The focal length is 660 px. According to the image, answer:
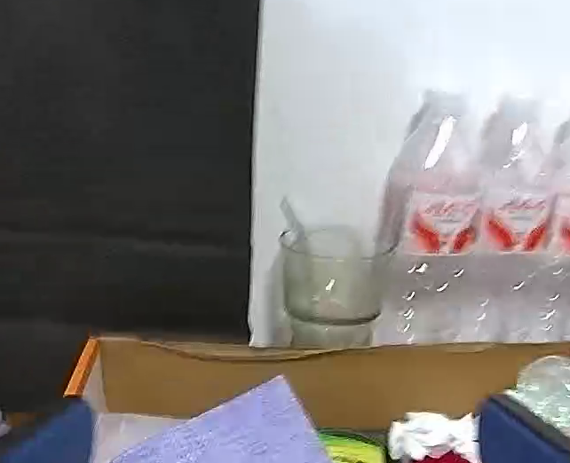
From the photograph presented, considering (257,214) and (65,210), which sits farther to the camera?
(257,214)

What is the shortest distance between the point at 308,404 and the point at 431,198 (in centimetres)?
17.8

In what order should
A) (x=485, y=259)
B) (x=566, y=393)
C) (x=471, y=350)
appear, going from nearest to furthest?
(x=566, y=393)
(x=471, y=350)
(x=485, y=259)

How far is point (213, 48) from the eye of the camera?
39.0cm

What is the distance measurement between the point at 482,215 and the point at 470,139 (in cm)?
6.3

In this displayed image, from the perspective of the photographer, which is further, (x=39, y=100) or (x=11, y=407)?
(x=11, y=407)

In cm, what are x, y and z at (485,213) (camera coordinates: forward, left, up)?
(48.8, -15.1, 1.4)

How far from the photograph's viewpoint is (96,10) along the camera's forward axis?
0.382 metres

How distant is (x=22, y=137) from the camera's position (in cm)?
39.3

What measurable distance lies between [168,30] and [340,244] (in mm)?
227

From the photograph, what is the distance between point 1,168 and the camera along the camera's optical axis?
39.6cm

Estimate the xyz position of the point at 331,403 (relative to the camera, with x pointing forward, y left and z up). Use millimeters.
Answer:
(414, -30, -109)

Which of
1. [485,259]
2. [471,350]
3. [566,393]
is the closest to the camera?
[566,393]

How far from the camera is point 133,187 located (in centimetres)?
40.6

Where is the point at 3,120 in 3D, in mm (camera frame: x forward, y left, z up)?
(389, 178, 71)

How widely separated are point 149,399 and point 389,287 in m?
0.207

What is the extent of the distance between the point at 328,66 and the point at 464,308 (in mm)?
217

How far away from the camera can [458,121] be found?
49.4 cm

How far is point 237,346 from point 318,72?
22.3 cm

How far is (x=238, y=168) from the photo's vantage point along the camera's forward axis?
1.337 ft

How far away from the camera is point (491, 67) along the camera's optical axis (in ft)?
1.661

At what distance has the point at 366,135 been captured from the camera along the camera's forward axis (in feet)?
1.701

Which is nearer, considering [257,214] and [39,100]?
[39,100]
